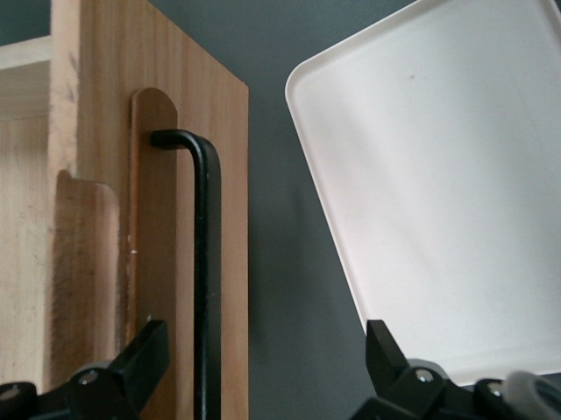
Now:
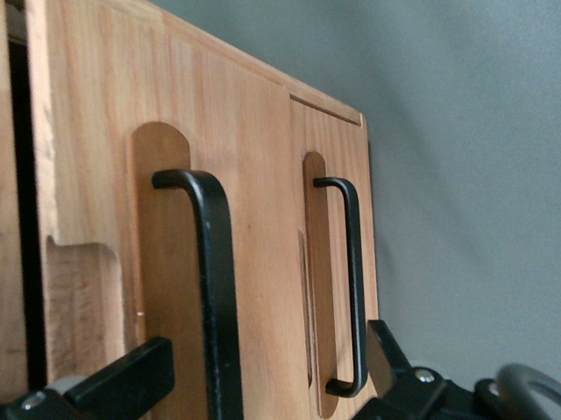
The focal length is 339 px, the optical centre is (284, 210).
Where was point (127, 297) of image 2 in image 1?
moved
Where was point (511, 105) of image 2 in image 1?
hidden
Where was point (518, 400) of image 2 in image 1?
on the gripper
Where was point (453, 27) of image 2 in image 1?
hidden
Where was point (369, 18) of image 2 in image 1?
hidden
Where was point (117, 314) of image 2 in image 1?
moved
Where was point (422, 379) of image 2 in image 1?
on the gripper
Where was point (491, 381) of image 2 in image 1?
on the gripper
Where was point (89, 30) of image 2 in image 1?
out of view
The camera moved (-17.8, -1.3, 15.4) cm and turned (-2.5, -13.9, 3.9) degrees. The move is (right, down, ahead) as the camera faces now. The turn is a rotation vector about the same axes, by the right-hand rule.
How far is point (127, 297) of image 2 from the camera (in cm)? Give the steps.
Same point in image 1: it moved, so can't triangulate
Depth ≈ 13.5 cm
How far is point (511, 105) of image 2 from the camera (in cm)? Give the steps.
Same point in image 1: hidden, so can't triangulate
Depth ≈ 29.0 cm
